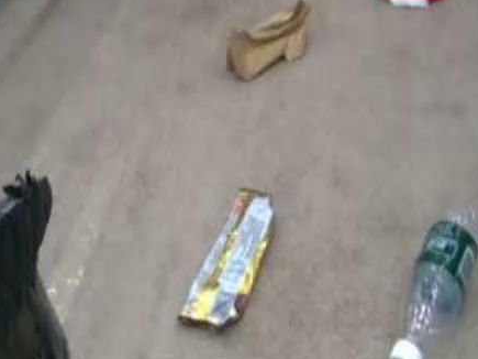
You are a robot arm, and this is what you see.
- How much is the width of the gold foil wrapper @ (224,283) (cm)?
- Roughly 7.0 cm
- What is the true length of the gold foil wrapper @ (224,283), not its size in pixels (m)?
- Roughly 0.183 m
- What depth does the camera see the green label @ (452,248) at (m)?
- Roughly 0.588 m
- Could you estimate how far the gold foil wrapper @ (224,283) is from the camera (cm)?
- Roughly 66.9 cm
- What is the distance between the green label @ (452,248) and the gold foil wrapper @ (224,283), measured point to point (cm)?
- Roughly 26.6 cm
